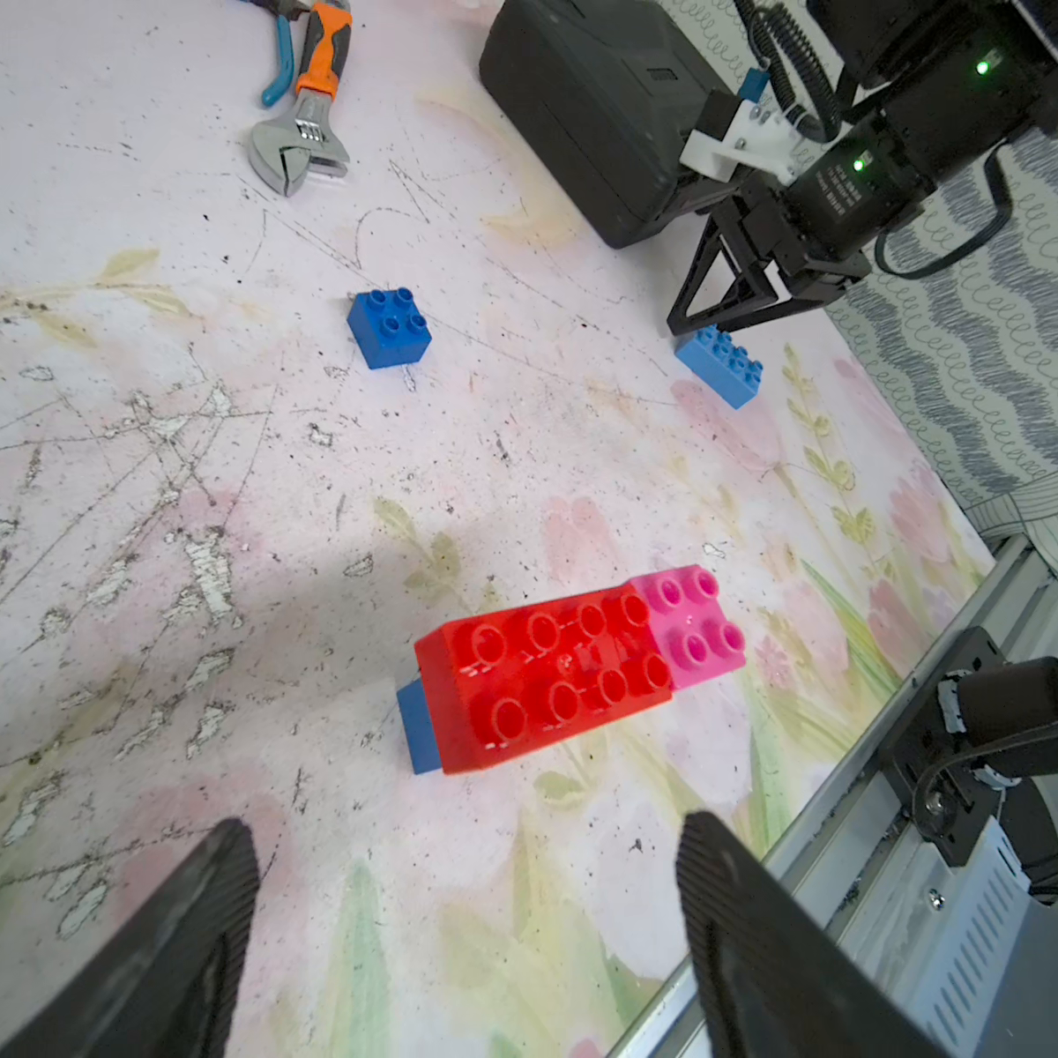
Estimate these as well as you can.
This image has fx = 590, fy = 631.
Q: how wide would u say the loose blue square lego brick at pixel (389, 327) is
A: 0.04 meters
Q: Identify the one closer to the camera: the pink brick at pixel (689, 622) or the loose blue square lego brick at pixel (389, 327).
A: the pink brick
Q: From the camera, how far is the red brick at pixel (540, 679)?
A: 0.15 meters
